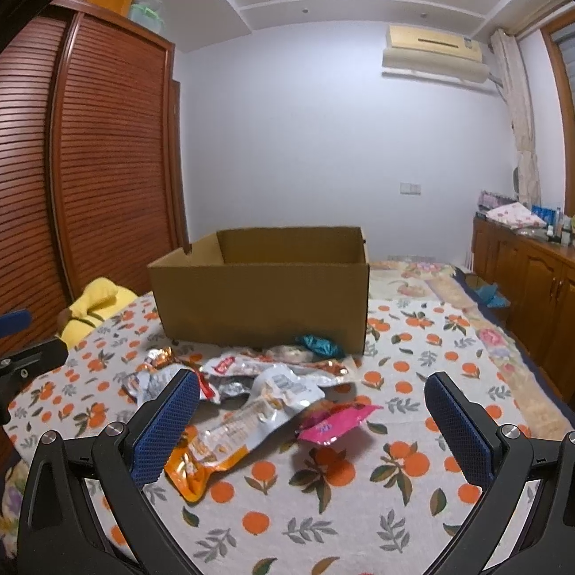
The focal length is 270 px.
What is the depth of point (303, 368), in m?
0.288
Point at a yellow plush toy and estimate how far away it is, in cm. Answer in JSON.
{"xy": [94, 305], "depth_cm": 60.3}
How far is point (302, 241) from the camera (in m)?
0.530
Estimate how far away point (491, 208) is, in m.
1.704
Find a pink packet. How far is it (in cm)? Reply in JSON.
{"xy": [337, 423], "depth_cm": 19.5}
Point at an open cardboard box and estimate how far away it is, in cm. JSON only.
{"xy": [262, 292], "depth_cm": 32.6}
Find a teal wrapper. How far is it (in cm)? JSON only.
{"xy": [320, 345], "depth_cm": 32.8}
